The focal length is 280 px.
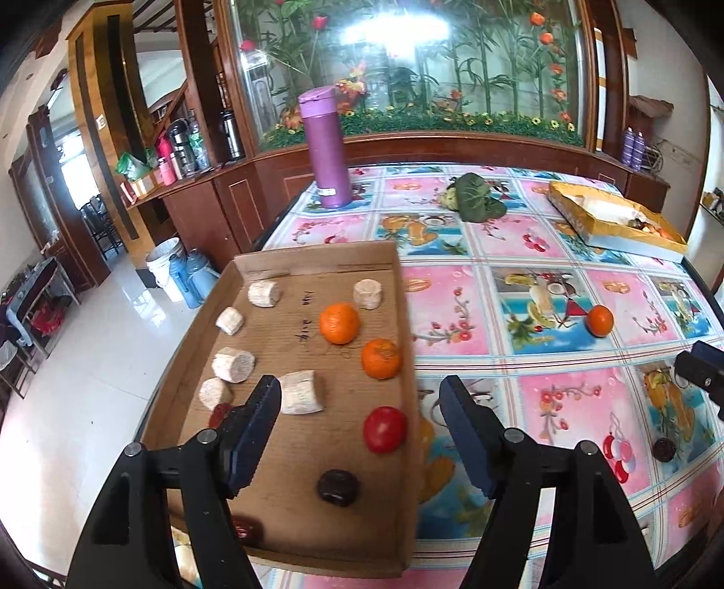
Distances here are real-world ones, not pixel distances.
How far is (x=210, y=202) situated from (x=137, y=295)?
1.398 m

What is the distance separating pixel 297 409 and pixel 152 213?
6.868ft

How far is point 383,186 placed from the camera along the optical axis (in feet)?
1.715

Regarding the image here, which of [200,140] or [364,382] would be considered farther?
[200,140]

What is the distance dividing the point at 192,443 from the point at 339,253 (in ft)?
0.879

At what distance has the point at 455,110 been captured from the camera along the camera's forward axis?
3.368ft

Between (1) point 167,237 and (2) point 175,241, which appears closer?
(2) point 175,241

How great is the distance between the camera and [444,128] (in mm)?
1076

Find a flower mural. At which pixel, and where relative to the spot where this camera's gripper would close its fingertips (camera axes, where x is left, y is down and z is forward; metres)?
[407,67], offset (-0.215, -1.124, 0.789)

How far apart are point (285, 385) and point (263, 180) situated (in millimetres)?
1413

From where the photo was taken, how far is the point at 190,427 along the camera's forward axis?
0.646 feet

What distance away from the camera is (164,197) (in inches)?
48.43

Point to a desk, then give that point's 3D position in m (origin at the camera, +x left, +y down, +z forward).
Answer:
(520, 290), at (-0.176, -0.016, 0.270)

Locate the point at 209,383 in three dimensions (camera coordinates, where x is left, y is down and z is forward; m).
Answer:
(0.131, 0.068, 0.208)

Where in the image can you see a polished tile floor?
[90,362]

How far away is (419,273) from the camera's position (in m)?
0.314

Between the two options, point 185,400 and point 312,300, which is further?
point 312,300

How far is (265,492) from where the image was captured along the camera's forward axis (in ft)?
0.511

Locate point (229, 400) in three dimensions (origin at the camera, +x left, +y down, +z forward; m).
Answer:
(0.113, 0.082, 0.209)

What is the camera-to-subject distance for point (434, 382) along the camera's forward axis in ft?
0.695
